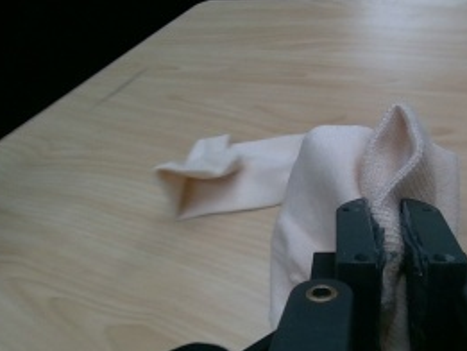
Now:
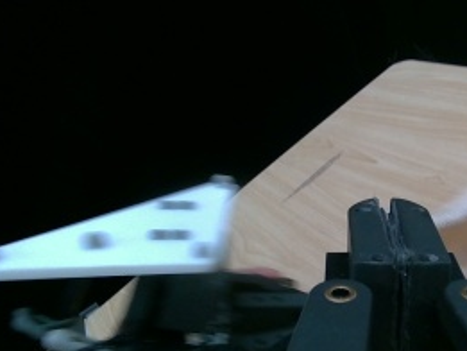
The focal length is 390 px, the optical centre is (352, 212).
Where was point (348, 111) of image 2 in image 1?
[154, 39]
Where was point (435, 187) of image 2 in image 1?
[228, 74]
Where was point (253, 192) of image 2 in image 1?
[56, 110]
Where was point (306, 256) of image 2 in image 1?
[116, 140]
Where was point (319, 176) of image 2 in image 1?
[126, 86]
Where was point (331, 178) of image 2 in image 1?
[138, 85]
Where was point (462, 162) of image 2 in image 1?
[251, 55]
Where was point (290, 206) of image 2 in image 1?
[97, 112]
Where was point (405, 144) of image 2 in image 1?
[205, 52]
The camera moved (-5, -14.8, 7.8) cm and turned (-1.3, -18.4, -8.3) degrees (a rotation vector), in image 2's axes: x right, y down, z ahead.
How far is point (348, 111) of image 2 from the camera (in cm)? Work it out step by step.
Same point in image 1: (154, 39)
Lens distortion: small
Corrected for the turn = (154, 39) rotated by (1.3, 18.4, 8.3) degrees = (316, 28)
Shift in y = 28 - 111 = -83 px
Pixels from centre = 28 - 212 = -184 px
Depth = (focal length * move down - pixels from centre * move ahead) / shift = (390 * (-14.8) - (-184) * 7.8) / (-83) = (-5772 - (-1435.2)) / (-83) = -4336.8 / (-83) = 52.3 cm
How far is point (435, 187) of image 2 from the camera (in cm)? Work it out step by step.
Same point in image 1: (228, 74)
Lens distortion: small
Corrected for the turn = (228, 74) rotated by (1.3, 18.4, 8.3) degrees = (377, 63)
Shift in y = 63 - 187 = -124 px
Pixels from centre = 63 - 212 = -149 px
Depth = (focal length * move down - pixels from centre * move ahead) / shift = (390 * (-14.8) - (-149) * 7.8) / (-124) = (-5772 - (-1162.2)) / (-124) = -4609.8 / (-124) = 37.2 cm
